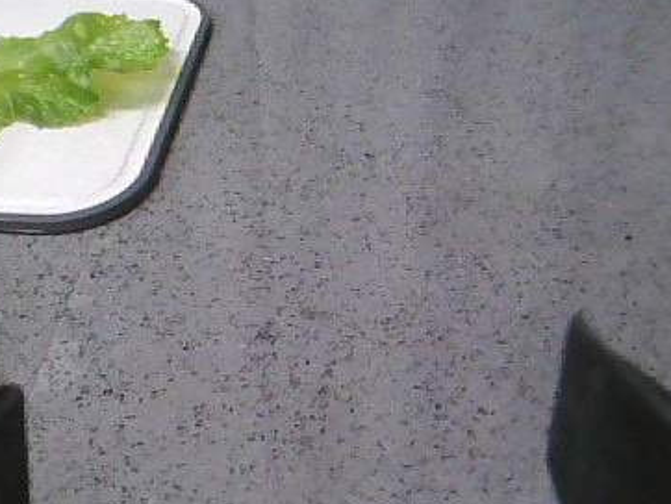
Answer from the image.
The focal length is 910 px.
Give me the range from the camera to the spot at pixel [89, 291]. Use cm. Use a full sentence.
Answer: From the viewpoint of this photo, the spot at pixel [89, 291] is 38.1 cm away.
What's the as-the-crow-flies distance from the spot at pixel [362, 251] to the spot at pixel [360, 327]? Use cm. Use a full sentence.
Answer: The distance of the spot at pixel [362, 251] from the spot at pixel [360, 327] is about 4.6 cm.
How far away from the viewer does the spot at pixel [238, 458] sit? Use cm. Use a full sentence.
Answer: Relative to the camera, the spot at pixel [238, 458] sits at a depth of 32.1 cm.
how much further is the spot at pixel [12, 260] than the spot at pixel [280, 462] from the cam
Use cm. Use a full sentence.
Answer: How much farther the spot at pixel [12, 260] is than the spot at pixel [280, 462] from the camera: 7.4 cm.
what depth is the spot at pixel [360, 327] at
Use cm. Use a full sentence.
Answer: The depth of the spot at pixel [360, 327] is 36.9 cm.
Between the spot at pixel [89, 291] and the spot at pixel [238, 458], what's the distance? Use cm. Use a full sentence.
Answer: The spot at pixel [89, 291] and the spot at pixel [238, 458] are 10.6 cm apart.
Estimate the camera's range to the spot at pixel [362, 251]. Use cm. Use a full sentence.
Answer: The range from the camera to the spot at pixel [362, 251] is 40.4 cm.
